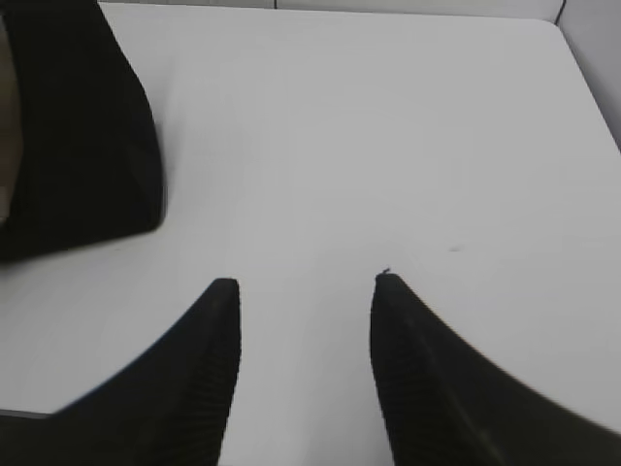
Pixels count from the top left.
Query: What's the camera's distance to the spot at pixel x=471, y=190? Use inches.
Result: The depth is 17.7 in.
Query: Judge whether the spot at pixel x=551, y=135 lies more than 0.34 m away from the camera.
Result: Yes
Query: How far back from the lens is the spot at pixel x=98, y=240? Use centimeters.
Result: Roughly 43.2 cm from the viewpoint.
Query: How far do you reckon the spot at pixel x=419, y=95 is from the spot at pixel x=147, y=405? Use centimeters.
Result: The distance is about 52.2 cm.
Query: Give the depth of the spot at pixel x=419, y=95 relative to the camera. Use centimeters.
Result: Maybe 54.2 cm.
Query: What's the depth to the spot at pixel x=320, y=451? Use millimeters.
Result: Its depth is about 325 mm.
